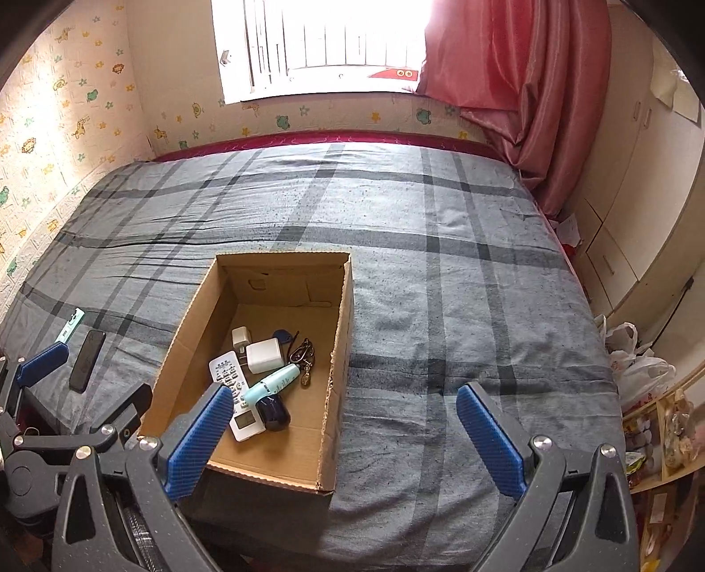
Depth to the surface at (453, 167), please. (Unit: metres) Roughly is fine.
It's about 0.80 metres away.

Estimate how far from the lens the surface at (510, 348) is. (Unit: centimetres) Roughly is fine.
Depth: 38 centimetres.

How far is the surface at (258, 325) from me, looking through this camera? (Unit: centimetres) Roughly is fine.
Estimated at 43 centimetres.

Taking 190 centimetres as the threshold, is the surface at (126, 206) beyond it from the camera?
No

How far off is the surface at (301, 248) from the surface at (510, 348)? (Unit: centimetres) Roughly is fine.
roughly 43 centimetres

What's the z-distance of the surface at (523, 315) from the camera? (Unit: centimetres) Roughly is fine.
It's about 42 centimetres away.

